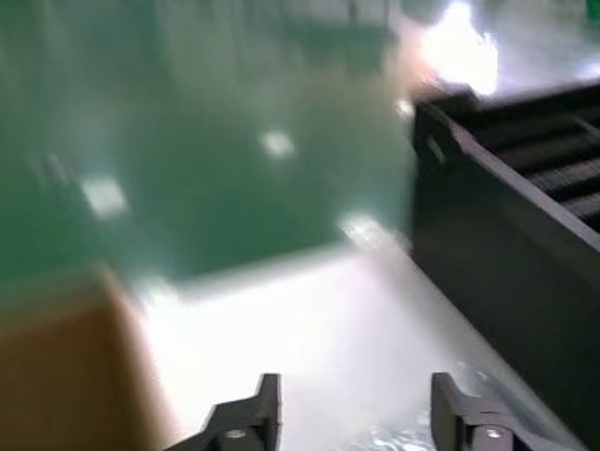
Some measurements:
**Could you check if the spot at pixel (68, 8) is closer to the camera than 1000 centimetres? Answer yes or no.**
yes

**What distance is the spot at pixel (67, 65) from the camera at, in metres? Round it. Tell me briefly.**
Seen from the camera, the spot at pixel (67, 65) lies at a depth of 3.11 metres.

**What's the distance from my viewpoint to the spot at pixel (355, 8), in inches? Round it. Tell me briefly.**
The spot at pixel (355, 8) has a depth from the camera of 155 inches.

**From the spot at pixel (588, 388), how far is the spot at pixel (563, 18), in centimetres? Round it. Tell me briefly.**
Going straight from the spot at pixel (588, 388) to the spot at pixel (563, 18) covers 395 centimetres.

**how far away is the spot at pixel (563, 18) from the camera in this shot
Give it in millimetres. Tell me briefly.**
From where the picture was taken, the spot at pixel (563, 18) is about 3700 millimetres away.

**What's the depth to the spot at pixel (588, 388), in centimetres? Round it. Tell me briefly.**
The distance from the camera to the spot at pixel (588, 388) is 38 centimetres.

